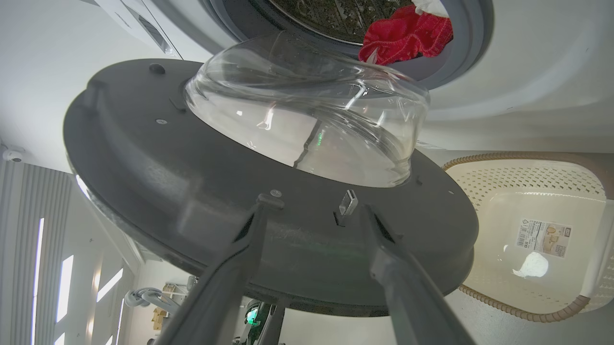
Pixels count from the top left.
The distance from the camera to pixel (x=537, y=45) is 7.6in.
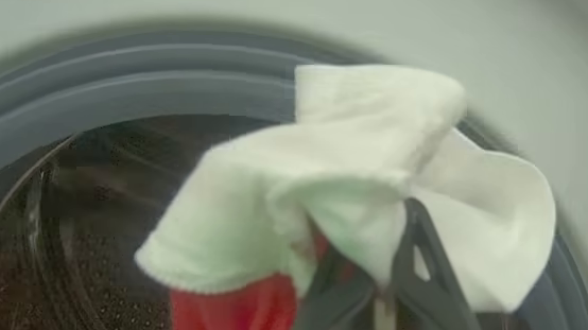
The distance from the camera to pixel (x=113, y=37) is 7.6in.
